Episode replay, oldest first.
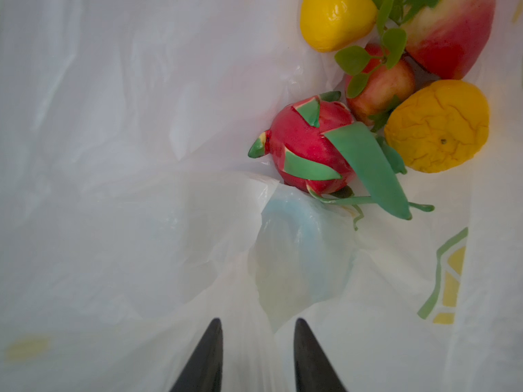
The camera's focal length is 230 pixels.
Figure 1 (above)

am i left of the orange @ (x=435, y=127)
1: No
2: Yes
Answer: 2: Yes
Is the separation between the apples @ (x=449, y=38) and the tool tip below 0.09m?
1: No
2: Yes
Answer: 1: No
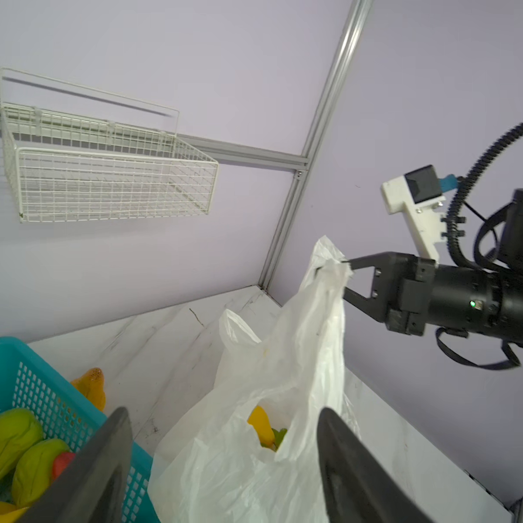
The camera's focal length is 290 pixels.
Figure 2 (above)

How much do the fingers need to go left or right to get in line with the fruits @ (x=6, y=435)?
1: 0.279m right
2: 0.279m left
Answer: 2: 0.279m left
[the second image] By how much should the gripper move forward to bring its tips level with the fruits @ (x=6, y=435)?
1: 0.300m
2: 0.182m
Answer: 2: 0.182m
